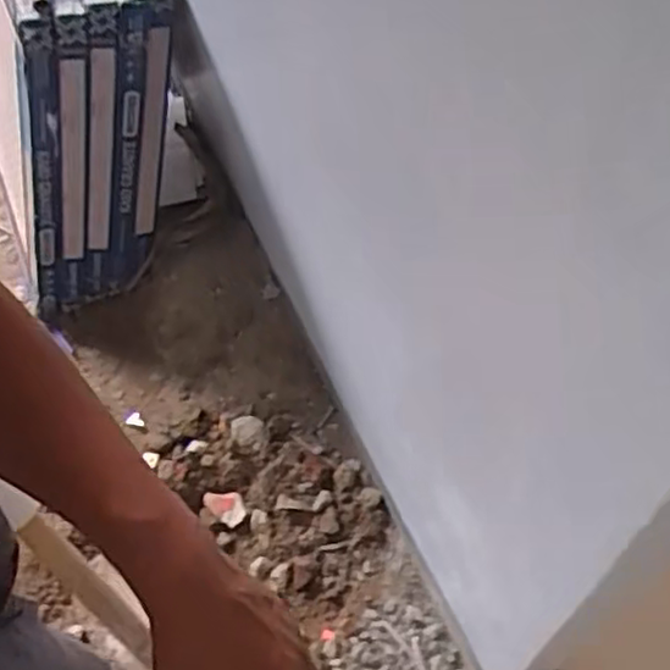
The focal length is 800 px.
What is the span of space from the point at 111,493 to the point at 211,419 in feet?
2.879

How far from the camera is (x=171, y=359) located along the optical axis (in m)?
1.421

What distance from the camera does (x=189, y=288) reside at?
143.6 cm

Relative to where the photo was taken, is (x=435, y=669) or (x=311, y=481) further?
(x=311, y=481)

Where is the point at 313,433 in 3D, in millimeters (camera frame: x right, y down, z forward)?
(-34, 160, 1311)

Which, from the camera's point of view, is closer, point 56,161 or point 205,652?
point 205,652

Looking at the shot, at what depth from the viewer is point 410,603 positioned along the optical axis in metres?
1.185

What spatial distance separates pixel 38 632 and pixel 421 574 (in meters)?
0.691

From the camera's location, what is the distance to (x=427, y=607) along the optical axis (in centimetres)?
117.6

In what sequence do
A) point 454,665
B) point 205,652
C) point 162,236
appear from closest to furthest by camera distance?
point 205,652 < point 454,665 < point 162,236

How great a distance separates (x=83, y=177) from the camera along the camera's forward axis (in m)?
1.200

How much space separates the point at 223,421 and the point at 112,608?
36.2cm

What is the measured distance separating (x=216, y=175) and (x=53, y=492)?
3.410ft

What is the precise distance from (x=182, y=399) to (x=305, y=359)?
0.216 meters

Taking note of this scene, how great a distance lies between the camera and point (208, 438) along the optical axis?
1303 mm

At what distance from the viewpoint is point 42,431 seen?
1.435 ft

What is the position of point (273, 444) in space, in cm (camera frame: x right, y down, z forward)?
(-9.5, 17.3, 128.8)

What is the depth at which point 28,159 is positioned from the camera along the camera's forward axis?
1.173 meters

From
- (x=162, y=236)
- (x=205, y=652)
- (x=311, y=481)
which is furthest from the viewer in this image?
(x=162, y=236)

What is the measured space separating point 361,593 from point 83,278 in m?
0.689

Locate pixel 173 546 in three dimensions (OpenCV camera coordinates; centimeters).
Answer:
(-8.5, 11.3, 44.0)

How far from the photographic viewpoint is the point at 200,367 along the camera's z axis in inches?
55.17

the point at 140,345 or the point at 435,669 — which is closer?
the point at 435,669
